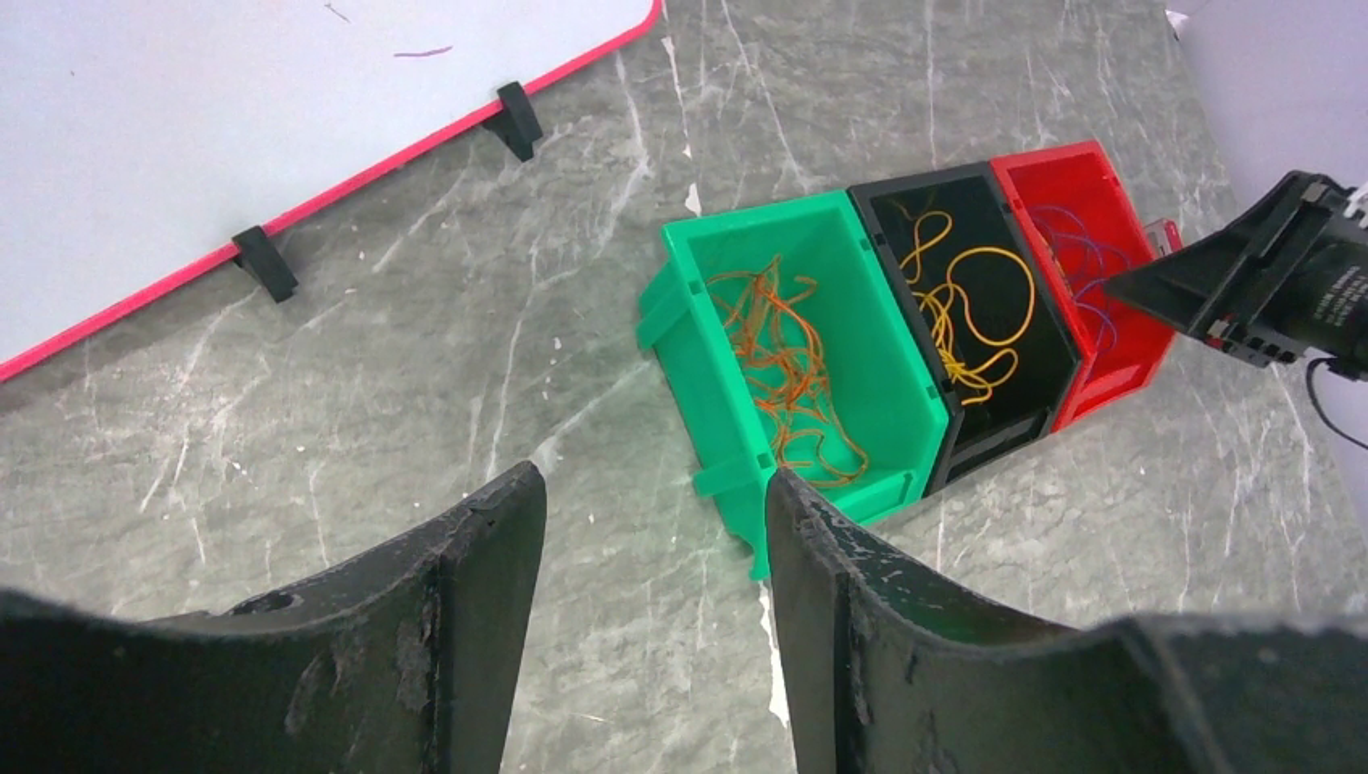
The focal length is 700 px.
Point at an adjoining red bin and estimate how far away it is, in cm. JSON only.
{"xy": [1062, 184], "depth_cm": 49.6}
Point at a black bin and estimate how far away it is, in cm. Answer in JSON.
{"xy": [1013, 403], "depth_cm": 46.0}
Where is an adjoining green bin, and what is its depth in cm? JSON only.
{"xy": [805, 229], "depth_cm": 38.8}
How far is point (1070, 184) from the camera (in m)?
0.50
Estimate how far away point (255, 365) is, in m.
0.33
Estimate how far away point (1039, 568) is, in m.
0.47
